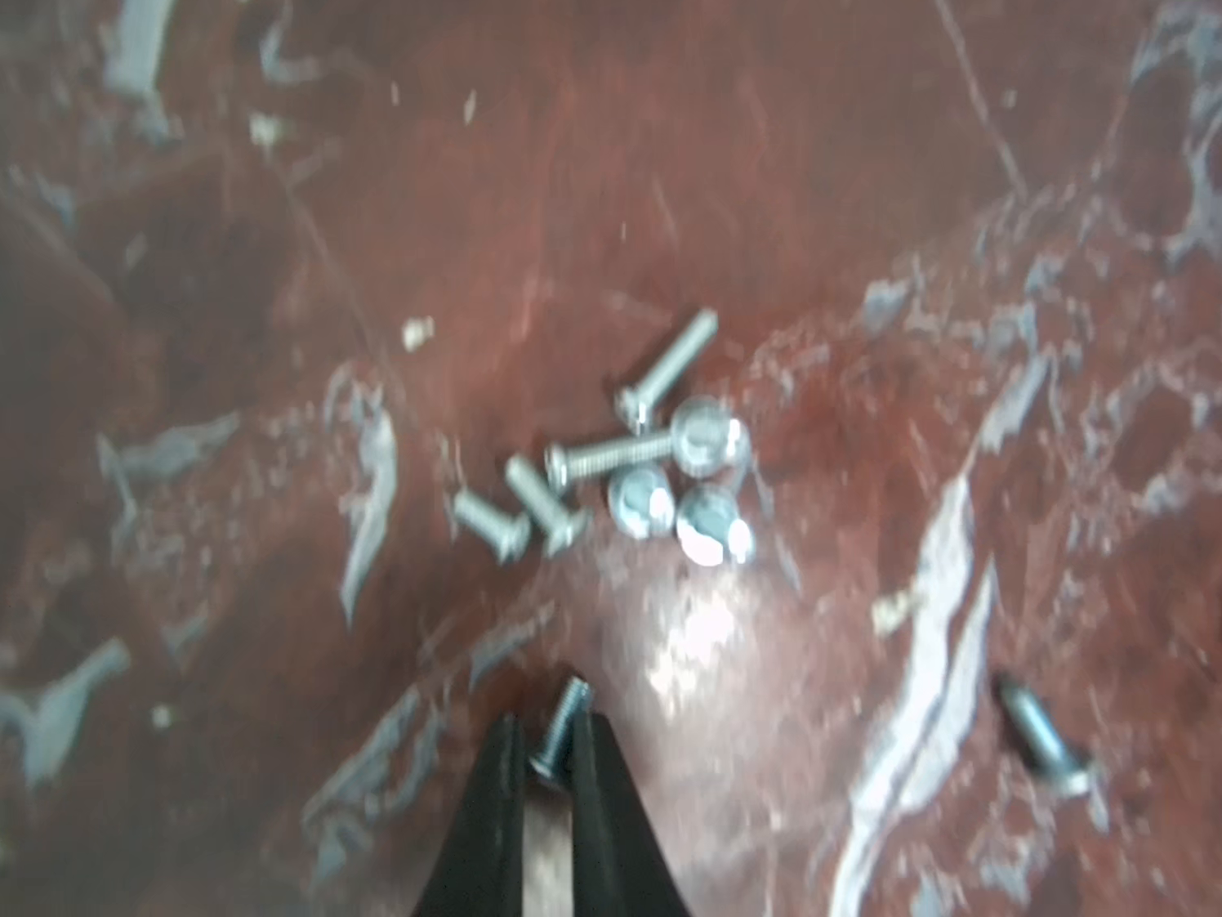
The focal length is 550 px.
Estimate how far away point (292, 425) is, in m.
0.094
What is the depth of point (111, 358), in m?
0.091
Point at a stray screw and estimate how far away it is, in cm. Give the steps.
Location: (1062, 765)
Edge pixels: (997, 684), (1084, 793)
Size in the image = sqrt((1084 - 997)**2 + (793 - 684)**2) = 139 px
Real size ~ 2.6 cm
Depth = focal length * real size / size in the image = 550 * 2.6 / 139 = 10.3 cm
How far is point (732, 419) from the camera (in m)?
0.101
